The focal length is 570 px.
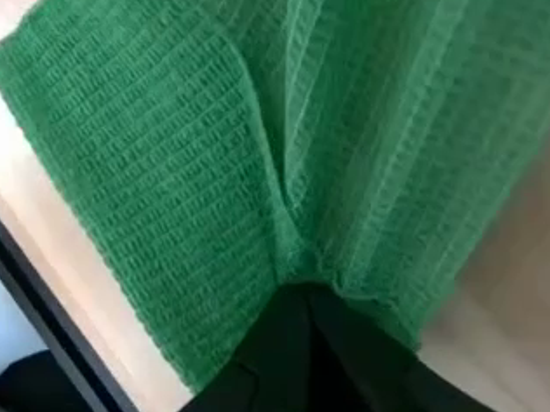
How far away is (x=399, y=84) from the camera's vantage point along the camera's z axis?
0.294 ft

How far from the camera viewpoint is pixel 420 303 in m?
0.093

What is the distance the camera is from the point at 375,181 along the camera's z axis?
0.094 m

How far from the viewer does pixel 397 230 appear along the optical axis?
0.305 feet

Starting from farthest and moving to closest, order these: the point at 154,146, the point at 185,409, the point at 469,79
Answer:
the point at 154,146
the point at 469,79
the point at 185,409

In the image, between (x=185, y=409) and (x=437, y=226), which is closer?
(x=185, y=409)

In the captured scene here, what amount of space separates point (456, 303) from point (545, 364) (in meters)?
0.016

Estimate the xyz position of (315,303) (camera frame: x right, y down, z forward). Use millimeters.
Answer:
(7, 16, 93)

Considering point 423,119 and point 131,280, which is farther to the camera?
point 131,280

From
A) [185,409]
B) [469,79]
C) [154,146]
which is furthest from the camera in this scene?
[154,146]

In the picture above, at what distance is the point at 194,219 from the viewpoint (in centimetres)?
11.0

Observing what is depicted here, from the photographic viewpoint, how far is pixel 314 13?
0.290 ft

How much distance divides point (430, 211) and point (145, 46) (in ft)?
0.195

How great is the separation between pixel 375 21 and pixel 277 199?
0.035 m

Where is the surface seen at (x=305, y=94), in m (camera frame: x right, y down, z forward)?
(0.005, -0.018, 0.094)

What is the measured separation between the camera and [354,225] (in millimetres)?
98

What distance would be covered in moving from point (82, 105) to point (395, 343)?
75mm

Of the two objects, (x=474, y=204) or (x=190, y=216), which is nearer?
(x=474, y=204)

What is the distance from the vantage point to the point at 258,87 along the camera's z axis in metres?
0.104

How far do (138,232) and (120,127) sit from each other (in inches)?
0.82

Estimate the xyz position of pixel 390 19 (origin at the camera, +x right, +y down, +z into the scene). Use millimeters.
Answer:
(18, -29, 88)

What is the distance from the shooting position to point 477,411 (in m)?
0.061
